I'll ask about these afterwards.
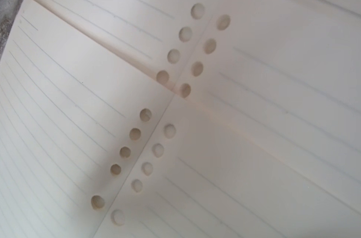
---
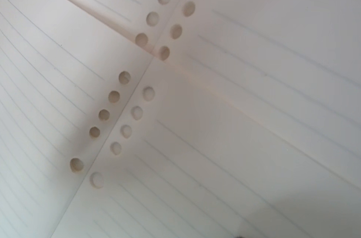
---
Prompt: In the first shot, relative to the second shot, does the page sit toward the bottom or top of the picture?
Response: bottom

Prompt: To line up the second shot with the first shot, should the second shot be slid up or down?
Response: down

